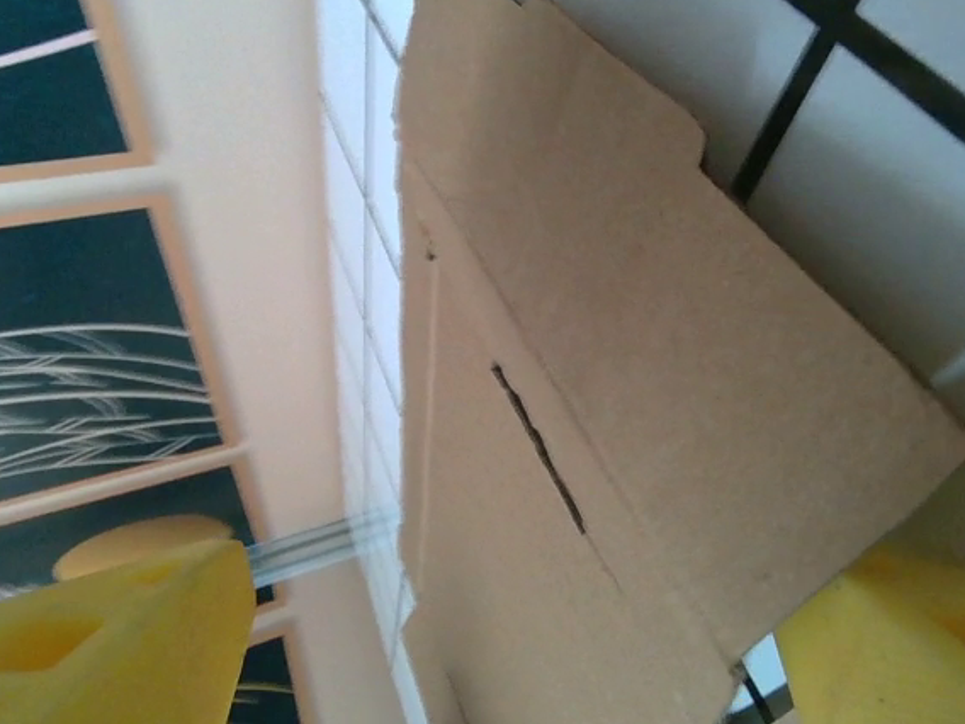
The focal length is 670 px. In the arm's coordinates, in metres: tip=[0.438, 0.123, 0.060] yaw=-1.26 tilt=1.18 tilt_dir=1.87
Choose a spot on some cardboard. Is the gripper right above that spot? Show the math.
Cardboard: pixel (658, 437)
Spot straight below the gripper: (720, 501)
Offset right in the picture ≈ -0.016 m
Offset up in the picture ≈ 0.002 m
Picture right, in the arm's axes = (cos(yaw), sin(yaw)) = (cos(-1.26), sin(-1.26)) = (0.306, -0.952)
Picture up, in the arm's axes = (-sin(yaw), cos(yaw)) = (0.952, 0.306)
Move = offset right × picture right + offset up × picture up = -0.016 × (0.306, -0.952) + 0.002 × (0.952, 0.306) = (-0.003, 0.016) m
Target = tip + move = (0.438, 0.123) + (-0.003, 0.016) = (0.435, 0.139) m
Length of the move = √((-0.003)² + 0.016²) = 0.016 m
Lined up (within 0.02 m)? 0.016 < 0.02, so yes
